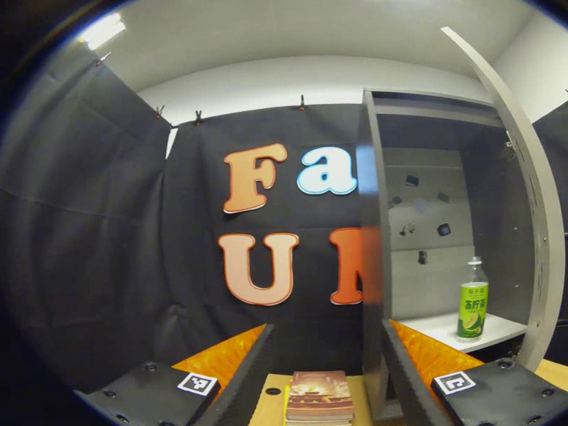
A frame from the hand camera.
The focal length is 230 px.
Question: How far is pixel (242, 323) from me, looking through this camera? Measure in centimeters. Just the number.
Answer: 81.3

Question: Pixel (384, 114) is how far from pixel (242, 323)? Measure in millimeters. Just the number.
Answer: 932

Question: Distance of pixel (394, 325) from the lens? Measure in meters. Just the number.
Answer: 0.122

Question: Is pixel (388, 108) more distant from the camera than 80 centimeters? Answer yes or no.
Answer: No

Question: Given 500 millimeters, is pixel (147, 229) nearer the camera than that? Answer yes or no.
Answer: No

